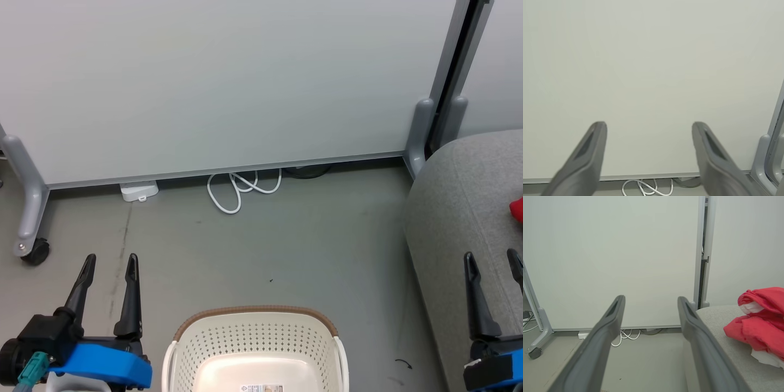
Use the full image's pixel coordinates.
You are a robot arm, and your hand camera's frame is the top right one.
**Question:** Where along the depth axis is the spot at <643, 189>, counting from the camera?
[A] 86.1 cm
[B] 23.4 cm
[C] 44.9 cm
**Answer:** A

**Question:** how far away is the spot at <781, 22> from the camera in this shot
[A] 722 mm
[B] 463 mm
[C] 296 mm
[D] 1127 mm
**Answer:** A

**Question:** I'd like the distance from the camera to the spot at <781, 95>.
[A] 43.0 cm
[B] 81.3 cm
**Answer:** B

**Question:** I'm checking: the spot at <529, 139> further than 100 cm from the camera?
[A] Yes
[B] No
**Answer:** B

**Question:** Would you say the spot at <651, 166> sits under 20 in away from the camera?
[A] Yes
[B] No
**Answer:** B

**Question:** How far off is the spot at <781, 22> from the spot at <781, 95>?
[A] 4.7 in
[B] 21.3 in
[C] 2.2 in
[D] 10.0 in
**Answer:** D

